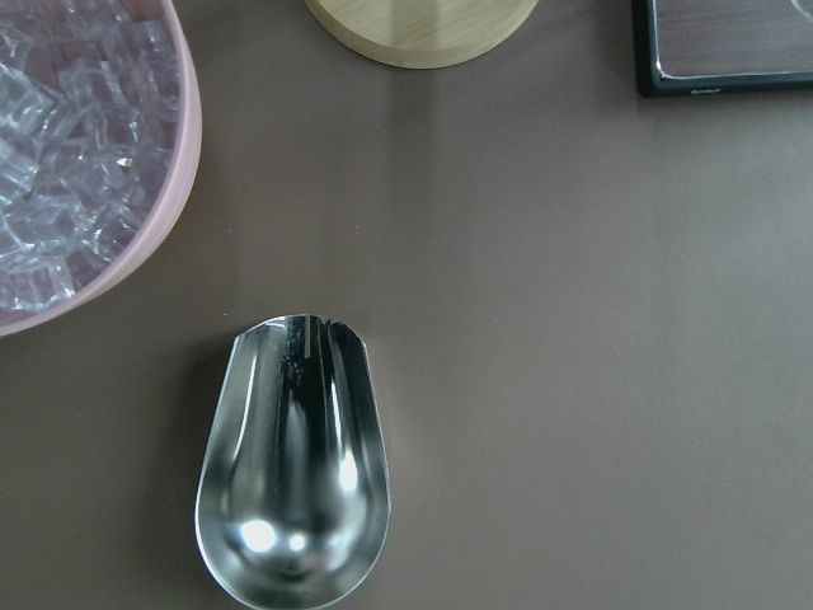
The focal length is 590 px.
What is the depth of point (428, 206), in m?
0.336
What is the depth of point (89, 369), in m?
0.335
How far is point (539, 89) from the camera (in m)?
0.336
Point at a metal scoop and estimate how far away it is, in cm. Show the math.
Pixel: (292, 508)
Endpoints: (203, 462), (385, 462)
Size in pixels = 385 - 203 = 182 px
Real size ~ 9.4 cm
Depth = focal length * real size / size in pixels = 590 * 9.4 / 182 = 30.5 cm
